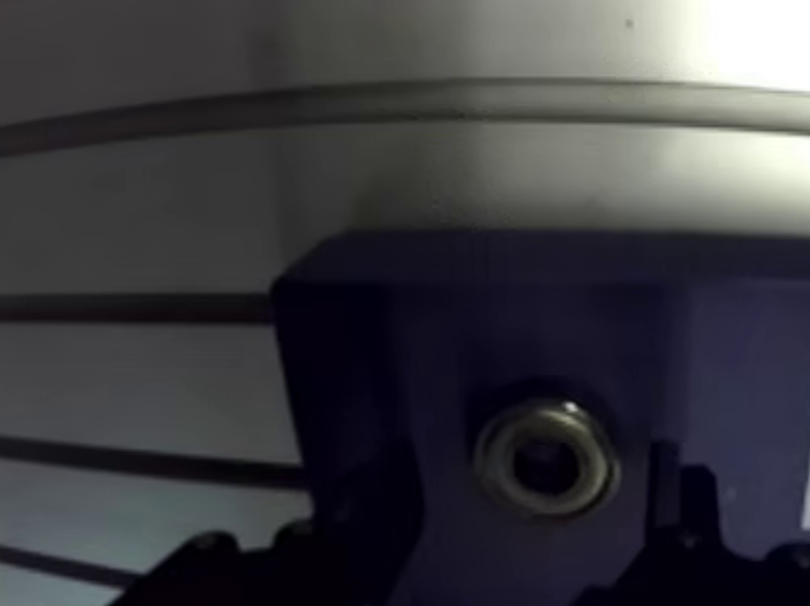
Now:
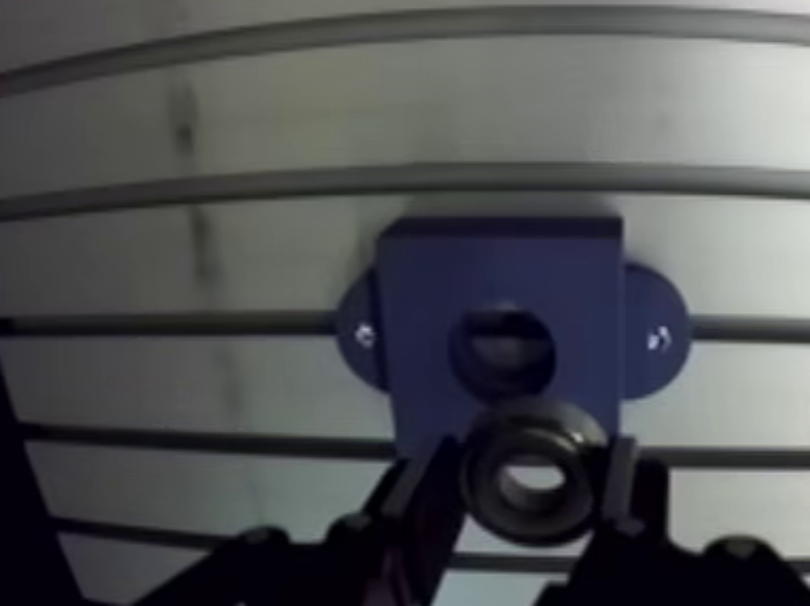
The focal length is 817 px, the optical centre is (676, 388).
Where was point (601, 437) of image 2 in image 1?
moved
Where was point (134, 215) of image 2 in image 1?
out of view
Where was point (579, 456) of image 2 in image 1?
moved
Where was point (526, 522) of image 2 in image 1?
moved
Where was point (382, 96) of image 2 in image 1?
out of view
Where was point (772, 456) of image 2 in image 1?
out of view
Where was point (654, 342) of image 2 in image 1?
out of view
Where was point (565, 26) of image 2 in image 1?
out of view
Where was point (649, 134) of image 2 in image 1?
out of view
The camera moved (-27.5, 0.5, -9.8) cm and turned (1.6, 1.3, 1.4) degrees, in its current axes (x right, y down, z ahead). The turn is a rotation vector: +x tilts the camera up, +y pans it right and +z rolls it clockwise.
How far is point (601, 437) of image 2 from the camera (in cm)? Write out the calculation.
Match in image 1: it moved, so can't triangulate
Depth by eye ≈ 17.5 cm
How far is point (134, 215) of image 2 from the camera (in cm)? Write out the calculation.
Match in image 1: out of view, so can't triangulate
Depth by eye ≈ 24.1 cm
